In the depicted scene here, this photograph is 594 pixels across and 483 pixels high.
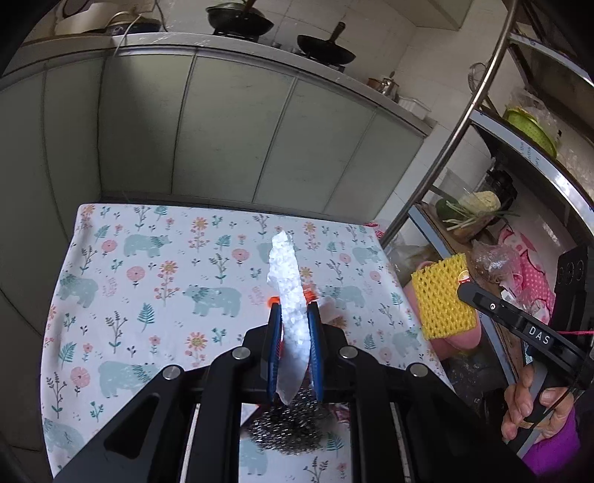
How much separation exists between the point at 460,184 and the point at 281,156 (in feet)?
2.355

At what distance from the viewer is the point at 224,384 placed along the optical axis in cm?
6.0

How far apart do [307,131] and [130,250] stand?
0.860 metres

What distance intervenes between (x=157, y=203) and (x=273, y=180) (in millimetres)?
574

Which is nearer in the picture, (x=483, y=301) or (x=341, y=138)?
(x=483, y=301)

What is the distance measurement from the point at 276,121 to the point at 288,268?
2.853ft

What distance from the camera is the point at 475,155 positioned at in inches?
28.75

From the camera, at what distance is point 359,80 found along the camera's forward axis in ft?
3.758

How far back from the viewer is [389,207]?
125.4 centimetres

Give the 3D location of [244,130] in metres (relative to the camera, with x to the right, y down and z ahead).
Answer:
(-0.206, -0.490, 0.806)

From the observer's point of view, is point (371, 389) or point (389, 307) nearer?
point (371, 389)

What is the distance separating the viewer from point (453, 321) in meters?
0.172

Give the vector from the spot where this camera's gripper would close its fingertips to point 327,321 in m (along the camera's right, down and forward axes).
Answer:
(0.040, 0.051, 0.143)

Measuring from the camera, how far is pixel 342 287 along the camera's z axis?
32.4cm

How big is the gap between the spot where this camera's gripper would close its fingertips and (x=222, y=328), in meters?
0.124

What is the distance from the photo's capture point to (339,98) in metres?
0.777

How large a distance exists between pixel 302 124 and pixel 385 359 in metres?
0.895

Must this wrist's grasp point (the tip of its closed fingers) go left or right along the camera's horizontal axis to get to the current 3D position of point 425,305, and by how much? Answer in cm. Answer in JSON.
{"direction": "right", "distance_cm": 12.9}

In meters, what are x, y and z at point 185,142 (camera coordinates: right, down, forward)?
(-0.445, -0.443, 0.765)

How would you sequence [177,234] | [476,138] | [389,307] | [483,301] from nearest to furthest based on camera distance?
1. [483,301]
2. [177,234]
3. [389,307]
4. [476,138]

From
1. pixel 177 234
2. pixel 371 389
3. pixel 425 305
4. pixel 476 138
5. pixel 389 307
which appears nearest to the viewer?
pixel 371 389

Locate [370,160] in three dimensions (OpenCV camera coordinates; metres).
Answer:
(0.376, -0.464, 1.044)

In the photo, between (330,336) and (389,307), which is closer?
(330,336)

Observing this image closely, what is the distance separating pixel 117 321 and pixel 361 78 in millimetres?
1669

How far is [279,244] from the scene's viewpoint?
141 millimetres

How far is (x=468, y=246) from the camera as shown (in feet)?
1.889

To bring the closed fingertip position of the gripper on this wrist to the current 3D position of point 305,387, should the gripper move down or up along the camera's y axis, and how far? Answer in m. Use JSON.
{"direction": "down", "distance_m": 0.080}
